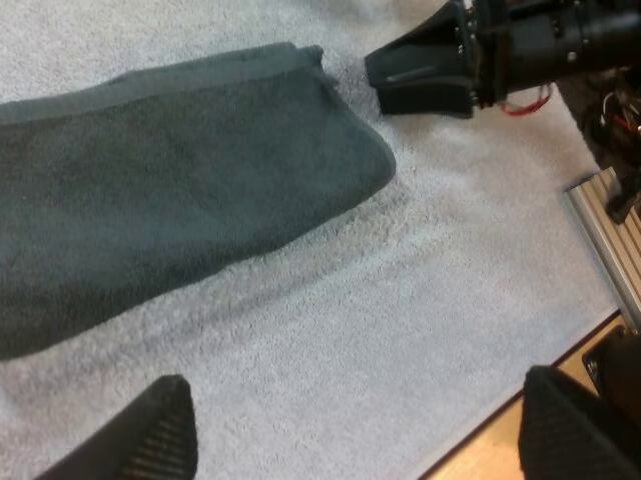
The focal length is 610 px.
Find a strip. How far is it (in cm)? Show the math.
Location: (169, 189)
Opposite edges: (119, 76), (205, 276)
Size in pixels = √((205 − 119)² + (276 − 76)²) = 218 px
Real size ≈ 13.7 cm
Depth = focal length × real size ÷ size in pixels = 610 × 13.7 ÷ 218 = 38.3 cm
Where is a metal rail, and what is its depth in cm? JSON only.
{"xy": [605, 229], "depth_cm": 59.5}
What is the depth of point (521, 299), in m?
0.52
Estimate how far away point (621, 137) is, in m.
1.19
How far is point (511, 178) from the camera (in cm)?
56.6
